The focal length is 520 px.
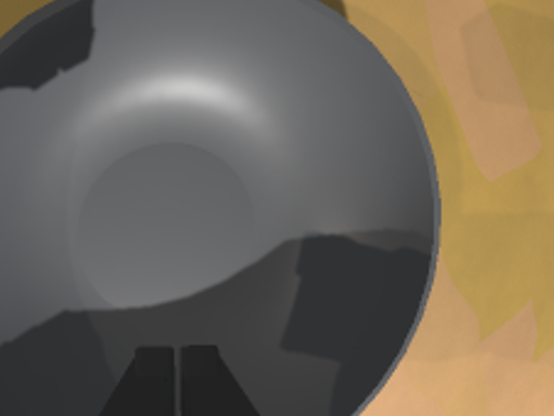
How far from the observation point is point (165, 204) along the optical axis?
6.75 inches

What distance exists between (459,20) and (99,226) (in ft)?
0.573

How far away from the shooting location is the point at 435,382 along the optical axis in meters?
0.253

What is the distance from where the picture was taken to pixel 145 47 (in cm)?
14.6

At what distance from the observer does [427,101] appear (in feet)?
0.706

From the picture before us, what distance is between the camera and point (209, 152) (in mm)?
175

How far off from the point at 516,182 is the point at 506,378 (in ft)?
0.386

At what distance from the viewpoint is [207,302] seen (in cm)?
18.5

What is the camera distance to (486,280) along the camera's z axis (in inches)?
9.95

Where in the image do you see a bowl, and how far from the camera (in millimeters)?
(170, 211), 173 millimeters

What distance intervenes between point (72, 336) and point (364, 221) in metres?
0.109

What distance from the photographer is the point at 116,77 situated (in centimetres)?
14.9

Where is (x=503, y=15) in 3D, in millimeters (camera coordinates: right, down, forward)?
(110, -96, 227)

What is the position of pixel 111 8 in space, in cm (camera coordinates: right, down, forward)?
(-4.0, -5.3, 12.4)
